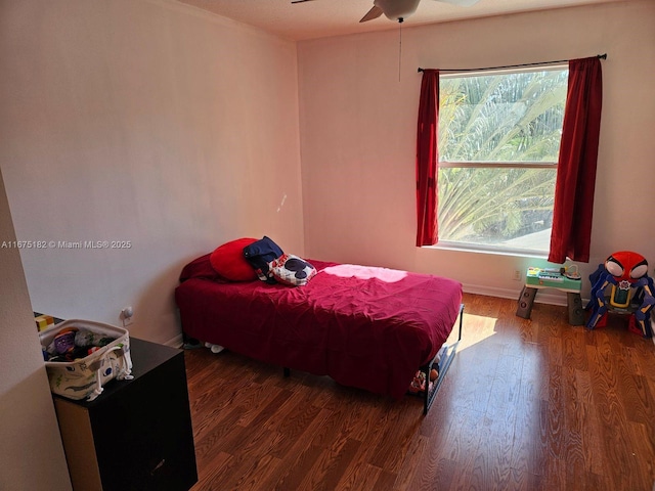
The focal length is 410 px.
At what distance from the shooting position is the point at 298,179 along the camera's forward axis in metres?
4.62

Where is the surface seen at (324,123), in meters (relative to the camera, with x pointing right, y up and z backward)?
(-0.03, 1.31, -4.43)

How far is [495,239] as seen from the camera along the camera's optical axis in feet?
13.4

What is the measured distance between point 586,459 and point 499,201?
247cm

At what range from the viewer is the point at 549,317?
3.60 meters

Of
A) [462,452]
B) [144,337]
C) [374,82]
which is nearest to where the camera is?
[462,452]

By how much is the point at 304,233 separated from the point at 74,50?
2944 millimetres

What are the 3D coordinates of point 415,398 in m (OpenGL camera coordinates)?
(0.53, -0.93, -2.51)

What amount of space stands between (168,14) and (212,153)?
100 centimetres

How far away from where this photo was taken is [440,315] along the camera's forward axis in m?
2.58

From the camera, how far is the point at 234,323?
2850 mm

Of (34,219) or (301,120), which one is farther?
(301,120)

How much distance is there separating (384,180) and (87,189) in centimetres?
276

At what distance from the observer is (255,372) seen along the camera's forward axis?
2852mm

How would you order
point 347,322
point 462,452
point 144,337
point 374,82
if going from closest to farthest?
point 462,452 < point 347,322 < point 144,337 < point 374,82

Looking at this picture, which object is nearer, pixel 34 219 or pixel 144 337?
pixel 34 219

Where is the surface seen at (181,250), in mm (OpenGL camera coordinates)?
(-1122, -35, -3182)

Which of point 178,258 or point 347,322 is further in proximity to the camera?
point 178,258

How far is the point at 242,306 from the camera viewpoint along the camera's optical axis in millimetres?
2826

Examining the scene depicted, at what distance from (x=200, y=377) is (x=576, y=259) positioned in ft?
10.6

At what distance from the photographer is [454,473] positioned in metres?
1.96

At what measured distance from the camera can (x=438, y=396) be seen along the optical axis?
2557 mm

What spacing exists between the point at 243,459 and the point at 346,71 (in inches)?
142
